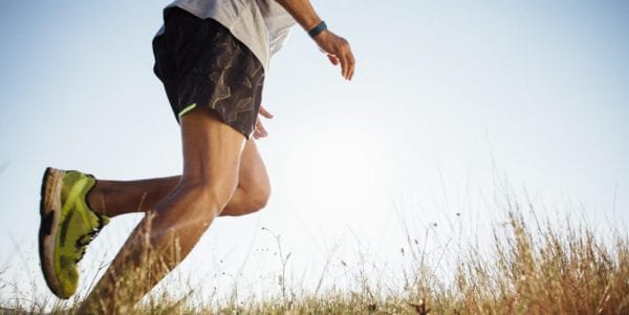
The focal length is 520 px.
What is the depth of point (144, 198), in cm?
130.2
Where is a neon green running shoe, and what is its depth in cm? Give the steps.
Position in the image: (65, 228)
Endpoints: (60, 297), (69, 171)
Size in the image = sqrt((69 - 60)^2 + (297 - 171)^2) = 126 px
Actual size ≈ 28.8 cm
Depth = focal length * actual size / size in the image = 520 * 28.8 / 126 = 118.9 cm
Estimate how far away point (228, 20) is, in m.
1.189
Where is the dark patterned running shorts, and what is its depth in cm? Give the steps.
Position in the image: (208, 70)
Endpoints: (164, 26), (256, 116)
Size in the image = sqrt((256 - 164)^2 + (116 - 26)^2) = 129 px
Actual size ≈ 29.2 cm
Depth = focal length * actual size / size in the image = 520 * 29.2 / 129 = 117.7 cm
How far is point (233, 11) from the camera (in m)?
1.211
